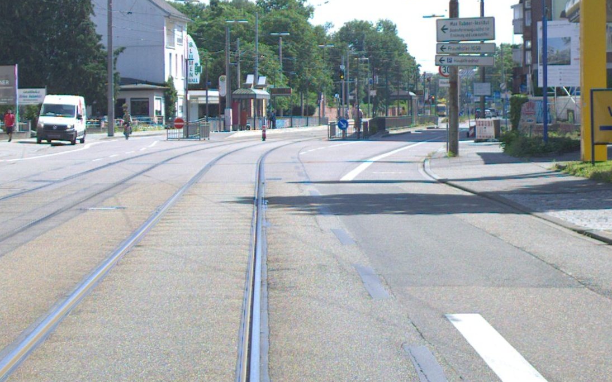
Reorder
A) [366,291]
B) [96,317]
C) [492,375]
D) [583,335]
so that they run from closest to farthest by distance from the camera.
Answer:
[492,375] < [583,335] < [96,317] < [366,291]

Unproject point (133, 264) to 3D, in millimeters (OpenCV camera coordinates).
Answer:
(-1786, 757, 19893)

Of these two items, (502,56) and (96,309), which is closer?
(96,309)

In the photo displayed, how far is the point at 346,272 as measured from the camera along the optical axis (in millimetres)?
18349

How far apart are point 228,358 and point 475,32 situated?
49811 millimetres

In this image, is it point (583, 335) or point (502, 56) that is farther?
point (502, 56)

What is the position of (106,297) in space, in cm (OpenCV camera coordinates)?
(-169, 90, 1625)

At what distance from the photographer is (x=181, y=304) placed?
15.5 meters

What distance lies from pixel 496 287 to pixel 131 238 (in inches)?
308

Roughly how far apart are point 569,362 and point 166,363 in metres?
2.49

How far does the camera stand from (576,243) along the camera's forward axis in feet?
73.5

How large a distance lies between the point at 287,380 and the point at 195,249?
415 inches

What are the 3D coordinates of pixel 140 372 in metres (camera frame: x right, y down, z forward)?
(-0.98, 1.07, 11.42)

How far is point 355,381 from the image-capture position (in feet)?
36.4

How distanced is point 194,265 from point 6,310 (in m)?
4.50

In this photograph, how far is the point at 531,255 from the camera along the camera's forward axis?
66.7ft

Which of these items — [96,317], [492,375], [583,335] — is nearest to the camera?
[492,375]

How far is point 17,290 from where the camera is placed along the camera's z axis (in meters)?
16.8

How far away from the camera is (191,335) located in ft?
43.7

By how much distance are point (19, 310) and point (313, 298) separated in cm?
246

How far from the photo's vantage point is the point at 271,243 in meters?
23.1

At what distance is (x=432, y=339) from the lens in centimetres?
1316

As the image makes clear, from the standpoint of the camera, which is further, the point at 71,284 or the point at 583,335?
the point at 71,284
